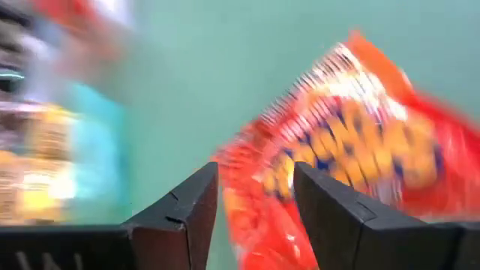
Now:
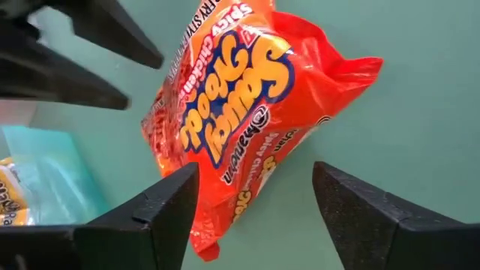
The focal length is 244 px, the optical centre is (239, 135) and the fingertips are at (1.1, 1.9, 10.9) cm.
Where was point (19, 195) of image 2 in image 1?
[68, 148]
